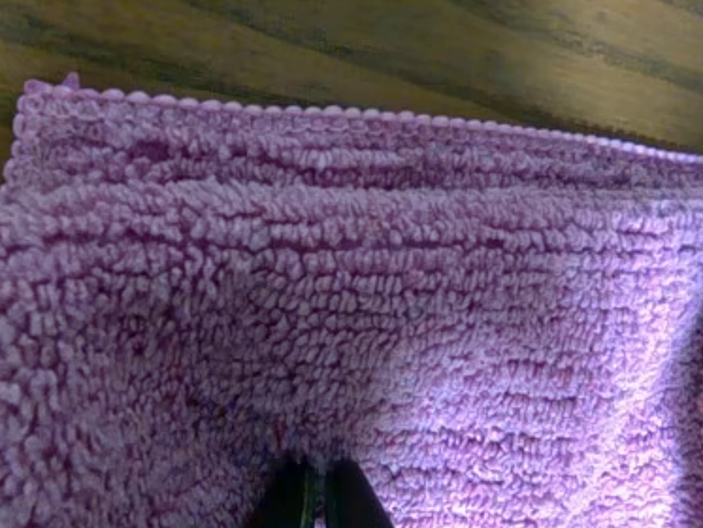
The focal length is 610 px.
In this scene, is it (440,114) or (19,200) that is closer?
(19,200)

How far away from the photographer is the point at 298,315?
8.2 cm

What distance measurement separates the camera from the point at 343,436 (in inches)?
3.63

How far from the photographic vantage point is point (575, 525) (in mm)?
118

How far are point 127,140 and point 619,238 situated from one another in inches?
2.97

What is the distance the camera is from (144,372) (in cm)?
7.5

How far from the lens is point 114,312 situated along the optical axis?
2.77 inches

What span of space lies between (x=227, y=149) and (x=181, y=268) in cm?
1.7

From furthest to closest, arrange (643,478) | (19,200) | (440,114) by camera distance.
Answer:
1. (643,478)
2. (440,114)
3. (19,200)

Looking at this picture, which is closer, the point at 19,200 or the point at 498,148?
the point at 19,200

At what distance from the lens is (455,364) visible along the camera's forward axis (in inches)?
3.69

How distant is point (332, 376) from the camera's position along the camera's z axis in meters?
0.087

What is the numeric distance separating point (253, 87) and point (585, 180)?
59 millimetres

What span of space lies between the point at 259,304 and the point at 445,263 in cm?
2.7

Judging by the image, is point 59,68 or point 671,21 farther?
point 671,21

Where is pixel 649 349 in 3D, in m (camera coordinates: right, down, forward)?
(0.052, 0.015, 0.110)

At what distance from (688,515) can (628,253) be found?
0.067m

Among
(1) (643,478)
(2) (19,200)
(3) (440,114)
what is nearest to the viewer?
(2) (19,200)

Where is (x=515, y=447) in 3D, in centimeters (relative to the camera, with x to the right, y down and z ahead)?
(2.8, 3.1, 10.5)

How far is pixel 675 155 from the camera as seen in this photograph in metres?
0.118

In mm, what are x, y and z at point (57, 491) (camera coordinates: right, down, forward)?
(-35, 27, 70)

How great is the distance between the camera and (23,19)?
6.9cm

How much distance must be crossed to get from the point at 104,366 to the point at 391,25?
6.1 centimetres
